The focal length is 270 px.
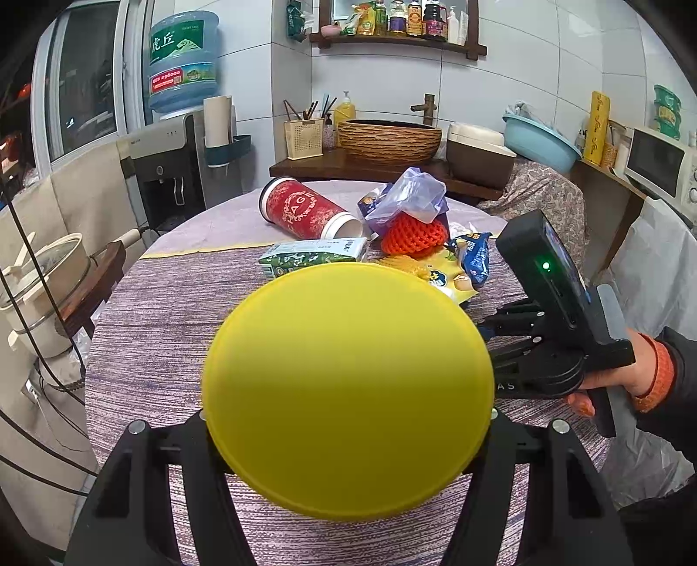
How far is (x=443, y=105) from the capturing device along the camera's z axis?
91.6 centimetres

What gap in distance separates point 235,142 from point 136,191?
1.449ft

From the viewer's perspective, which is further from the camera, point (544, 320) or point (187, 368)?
point (187, 368)

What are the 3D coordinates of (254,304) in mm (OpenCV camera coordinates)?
(-27, 4, 74)

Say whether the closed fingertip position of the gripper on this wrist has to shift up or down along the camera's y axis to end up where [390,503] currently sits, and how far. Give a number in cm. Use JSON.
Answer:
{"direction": "down", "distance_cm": 2.2}

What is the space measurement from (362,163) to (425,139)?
23.0 cm

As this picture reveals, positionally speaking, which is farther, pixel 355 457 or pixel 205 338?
pixel 205 338

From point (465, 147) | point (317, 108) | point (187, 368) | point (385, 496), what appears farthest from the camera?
point (317, 108)

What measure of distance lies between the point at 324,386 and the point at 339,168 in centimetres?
83.8

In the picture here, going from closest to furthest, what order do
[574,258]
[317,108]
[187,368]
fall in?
[187,368] → [574,258] → [317,108]

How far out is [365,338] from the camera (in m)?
0.072

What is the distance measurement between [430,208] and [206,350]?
283mm

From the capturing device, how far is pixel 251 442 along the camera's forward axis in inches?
2.41

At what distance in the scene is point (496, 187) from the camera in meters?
0.705

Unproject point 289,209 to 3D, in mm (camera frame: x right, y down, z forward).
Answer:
(-88, -121, 369)

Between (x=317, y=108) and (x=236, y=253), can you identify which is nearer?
(x=236, y=253)

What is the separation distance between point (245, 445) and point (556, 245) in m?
0.162

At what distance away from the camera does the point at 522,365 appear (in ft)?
0.432

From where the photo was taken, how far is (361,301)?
7.5 centimetres

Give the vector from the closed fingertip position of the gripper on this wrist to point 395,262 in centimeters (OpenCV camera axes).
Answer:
(5.4, -7.0, 17.8)

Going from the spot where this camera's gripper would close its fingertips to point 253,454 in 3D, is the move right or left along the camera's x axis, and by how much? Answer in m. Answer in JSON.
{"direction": "left", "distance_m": 0.026}

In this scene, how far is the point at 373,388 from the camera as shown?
0.068 meters

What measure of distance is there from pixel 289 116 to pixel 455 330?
1048 mm

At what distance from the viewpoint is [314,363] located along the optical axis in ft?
0.225

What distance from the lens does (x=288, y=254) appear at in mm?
283

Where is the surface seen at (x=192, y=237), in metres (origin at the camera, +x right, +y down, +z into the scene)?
(-0.283, -0.099, 0.416)

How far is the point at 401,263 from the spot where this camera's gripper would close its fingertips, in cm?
19.6
